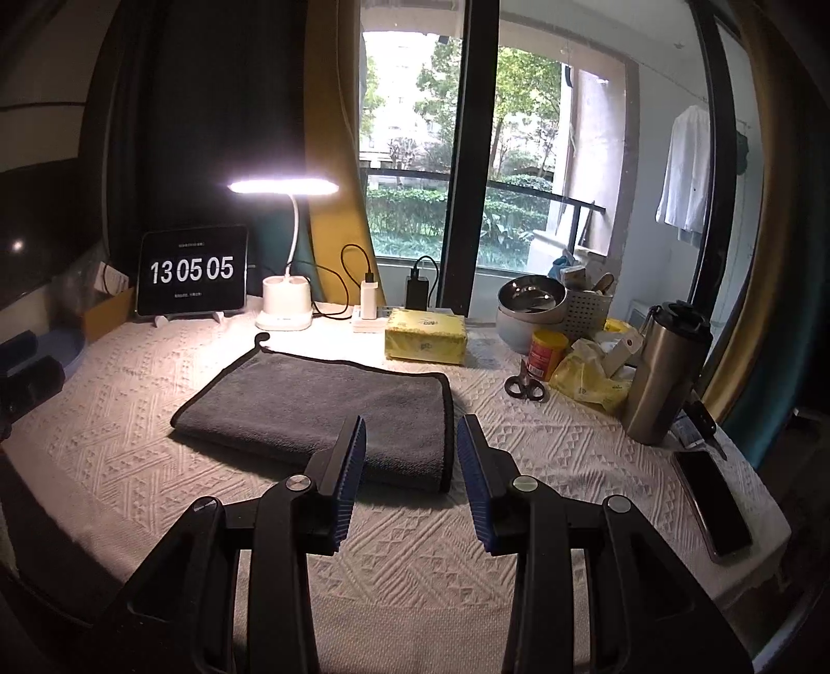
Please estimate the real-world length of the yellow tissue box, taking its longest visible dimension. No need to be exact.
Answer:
12 cm.
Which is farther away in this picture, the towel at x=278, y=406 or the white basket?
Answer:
The white basket.
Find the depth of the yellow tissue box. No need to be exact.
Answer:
46 cm.
